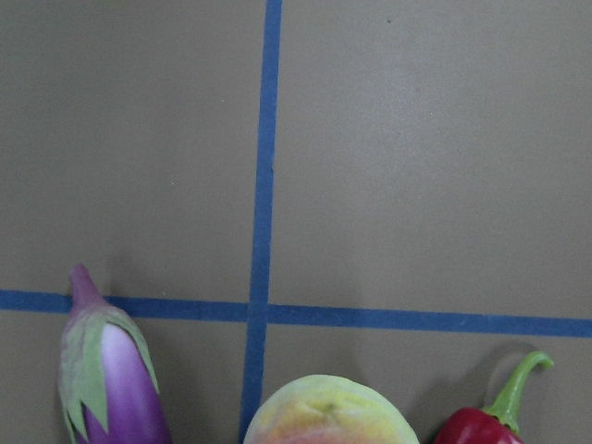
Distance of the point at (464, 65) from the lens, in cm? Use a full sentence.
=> In camera coordinates, the point at (464, 65) has a depth of 26.7 cm.
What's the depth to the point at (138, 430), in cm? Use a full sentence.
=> The point at (138, 430) appears at a camera distance of 17.3 cm.
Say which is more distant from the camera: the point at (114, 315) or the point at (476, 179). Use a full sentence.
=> In terms of distance to the camera, between the point at (114, 315) and the point at (476, 179) the larger belongs to the point at (476, 179).
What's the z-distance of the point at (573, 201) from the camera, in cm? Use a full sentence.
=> The range from the camera to the point at (573, 201) is 24.8 cm.
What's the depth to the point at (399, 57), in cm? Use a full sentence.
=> From the lens, the point at (399, 57) is about 26.5 cm away.
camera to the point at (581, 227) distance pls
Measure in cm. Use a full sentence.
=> The range from the camera to the point at (581, 227) is 24.5 cm.
